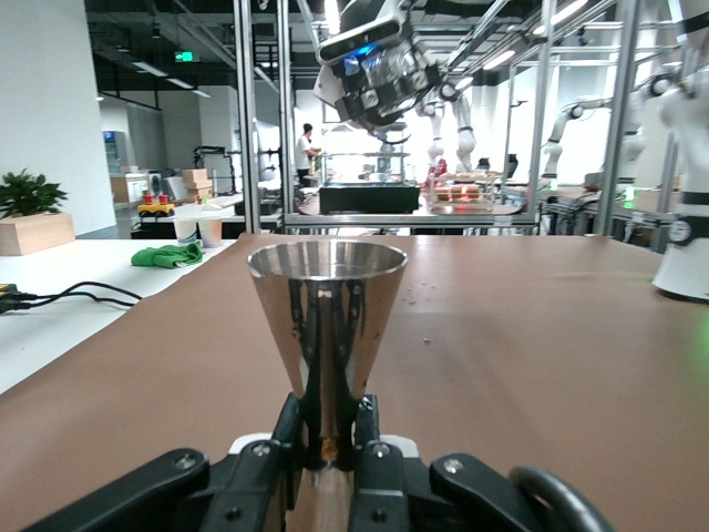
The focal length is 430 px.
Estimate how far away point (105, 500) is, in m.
0.096
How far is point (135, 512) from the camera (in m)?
0.094
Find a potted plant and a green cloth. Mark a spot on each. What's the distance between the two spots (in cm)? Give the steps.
Potted plant: pixel (33, 224), depth ≈ 124.6 cm
Green cloth: pixel (171, 257), depth ≈ 106.3 cm
Gap across the image ≈ 49.6 cm
Depth gap = 124.6 − 106.3 = 18.3 cm
Distance = √(gap across the image² + depth gap²) = √(49.6² + 18.3²) = 52.9 cm
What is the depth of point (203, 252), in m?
1.222
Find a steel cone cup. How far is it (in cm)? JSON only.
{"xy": [326, 290], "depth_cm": 10.8}
